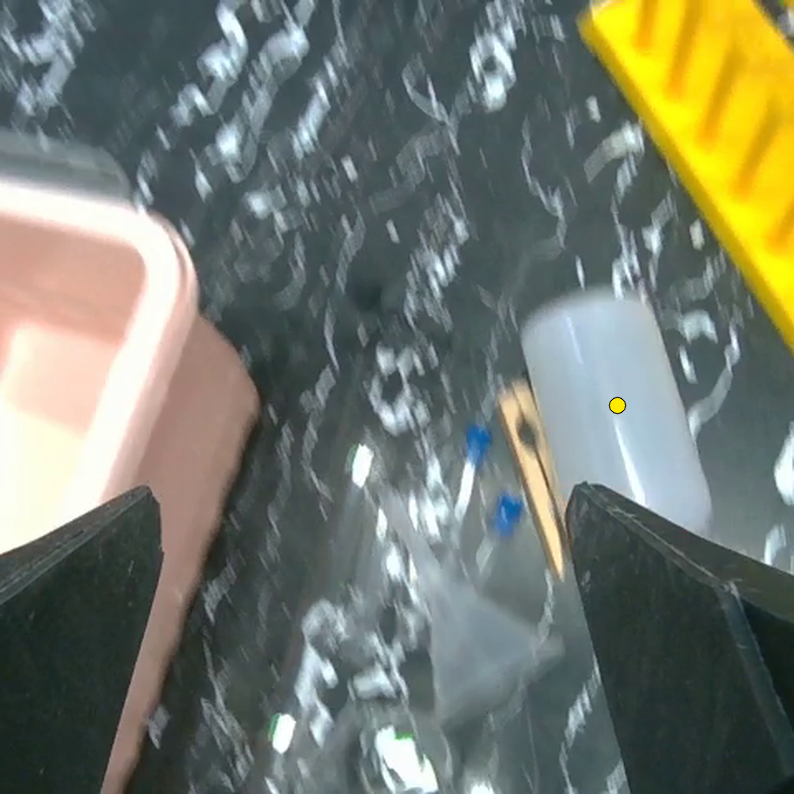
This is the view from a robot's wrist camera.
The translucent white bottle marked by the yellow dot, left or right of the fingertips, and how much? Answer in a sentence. That's 0.107 m to the right.
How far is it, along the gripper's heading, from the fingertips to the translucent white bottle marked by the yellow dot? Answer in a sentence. It's 0.102 m.
